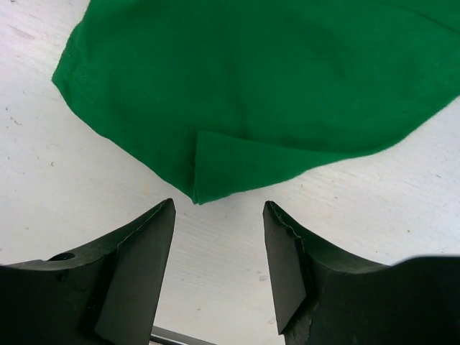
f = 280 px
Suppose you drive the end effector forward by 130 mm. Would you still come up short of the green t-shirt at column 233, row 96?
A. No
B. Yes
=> A
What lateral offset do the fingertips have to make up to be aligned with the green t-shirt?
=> right by 8 mm
